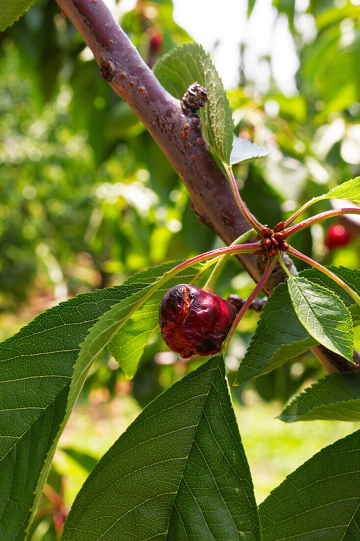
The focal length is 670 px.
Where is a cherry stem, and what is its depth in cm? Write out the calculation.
Location: (213, 254)
Opposite edges: (158, 278), (259, 242)
Apparent span = √((259 - 158)² + (278 - 242)²) = 107 px
Real span ≈ 2.9 cm
Distance from the camera = focal length × real span / apparent span = 670 × 2.9 / 107 = 18.2 cm
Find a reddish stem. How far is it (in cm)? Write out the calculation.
Location: (251, 298)
Opposite edges: (222, 346), (274, 257)
Apparent span = √((274 - 222)² + (346 - 257)²) = 103 px
Real span ≈ 2.8 cm
Distance from the camera = focal length × real span / apparent span = 670 × 2.8 / 103 = 18.2 cm
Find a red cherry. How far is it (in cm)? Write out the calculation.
Location: (194, 320)
Opposite edges: (160, 304), (226, 335)
Apparent span = √((226 - 160)² + (335 - 304)²) = 73 px
Real span ≈ 2.0 cm
Distance from the camera = focal length × real span / apparent span = 670 × 2.0 / 73 = 18.4 cm
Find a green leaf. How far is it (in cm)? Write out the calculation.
Location: (207, 76)
Opposite edges: (175, 48), (229, 163)
Apparent span = √((229 - 175)² + (163 - 48)²) = 127 px
Real span ≈ 3.9 cm
Distance from the camera = focal length × real span / apparent span = 670 × 3.9 / 127 = 20.6 cm
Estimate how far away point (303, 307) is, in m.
0.17
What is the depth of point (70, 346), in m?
0.18
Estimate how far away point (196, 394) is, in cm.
18.3
